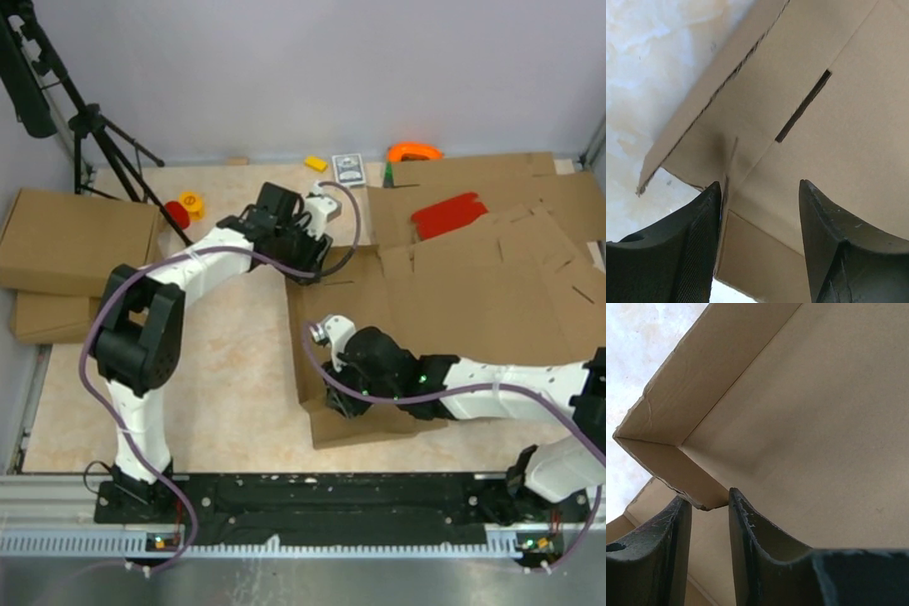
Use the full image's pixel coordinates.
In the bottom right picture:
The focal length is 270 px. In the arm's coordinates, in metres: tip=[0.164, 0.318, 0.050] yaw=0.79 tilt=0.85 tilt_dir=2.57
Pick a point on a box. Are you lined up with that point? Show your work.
Box: pixel (861, 429)
Going straight down, the gripper lands at: (710, 493)
Gap right in the image ~ 0.085 m
Gap up in the image ~ 0.036 m
Image right, in the arm's axes = (cos(yaw), sin(yaw)) = (cos(0.79), sin(0.79)) = (0.704, 0.710)
Image up, in the arm's axes = (-sin(yaw), cos(yaw)) = (-0.710, 0.704)
Move = gap right * image right + gap up * image up = 0.085 * (0.704, 0.710) + 0.036 * (-0.710, 0.704) = (0.034, 0.086) m
Target = tip + move = (0.164, 0.318) + (0.034, 0.086) = (0.198, 0.404) m
Length of the move = sqrt(0.034**2 + 0.086**2) = 0.092 m
Lined up (within 0.02 m)? 0.092 >= 0.02, so no
